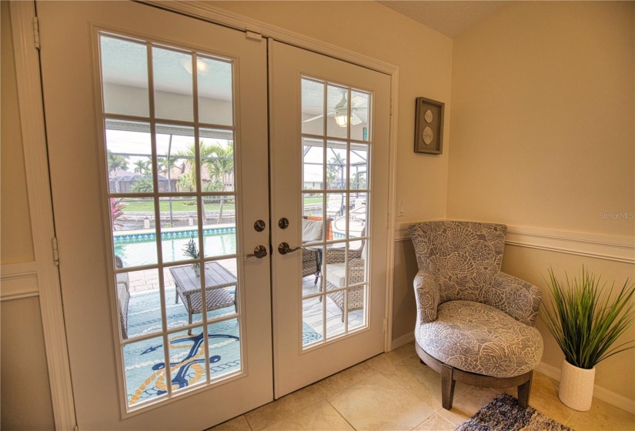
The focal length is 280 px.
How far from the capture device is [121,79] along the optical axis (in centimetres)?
121

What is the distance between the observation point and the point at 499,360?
142 cm

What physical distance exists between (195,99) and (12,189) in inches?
31.4

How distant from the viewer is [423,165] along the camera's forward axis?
90.5 inches

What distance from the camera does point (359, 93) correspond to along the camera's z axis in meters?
1.88

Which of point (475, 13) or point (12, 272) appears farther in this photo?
point (475, 13)

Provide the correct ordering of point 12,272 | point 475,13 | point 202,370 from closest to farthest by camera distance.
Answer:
point 12,272, point 202,370, point 475,13

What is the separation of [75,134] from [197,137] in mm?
464

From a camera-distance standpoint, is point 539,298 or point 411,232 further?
point 411,232

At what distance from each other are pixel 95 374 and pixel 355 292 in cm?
148

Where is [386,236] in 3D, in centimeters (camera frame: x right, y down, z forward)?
(52, 16, 210)

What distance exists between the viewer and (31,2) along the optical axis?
1048mm

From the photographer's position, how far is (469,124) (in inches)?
90.8

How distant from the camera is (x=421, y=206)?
2326mm

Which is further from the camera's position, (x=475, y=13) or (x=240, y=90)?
(x=475, y=13)

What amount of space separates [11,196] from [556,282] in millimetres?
2962

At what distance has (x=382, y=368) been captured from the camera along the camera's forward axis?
2000mm

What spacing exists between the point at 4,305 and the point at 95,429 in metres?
0.68

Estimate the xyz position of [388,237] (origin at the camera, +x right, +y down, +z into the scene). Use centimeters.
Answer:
(54, 17, 211)

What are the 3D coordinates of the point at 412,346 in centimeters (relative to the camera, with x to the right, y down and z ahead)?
(78, 108, 229)

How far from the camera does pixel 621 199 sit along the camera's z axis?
1.62 meters

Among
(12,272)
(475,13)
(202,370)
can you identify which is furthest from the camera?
(475,13)

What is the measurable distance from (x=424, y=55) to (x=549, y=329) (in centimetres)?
218
